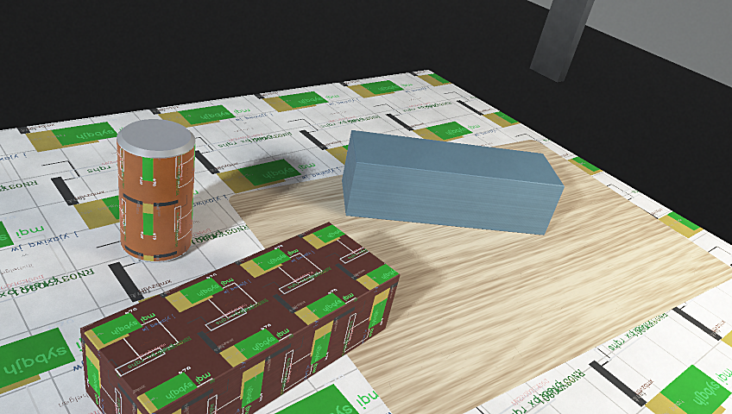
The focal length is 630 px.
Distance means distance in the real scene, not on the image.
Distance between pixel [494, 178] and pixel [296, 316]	32.5 cm
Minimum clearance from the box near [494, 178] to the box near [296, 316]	11.4 cm
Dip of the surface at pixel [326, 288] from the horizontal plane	0°
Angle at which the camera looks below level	33°
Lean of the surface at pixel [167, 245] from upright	0°
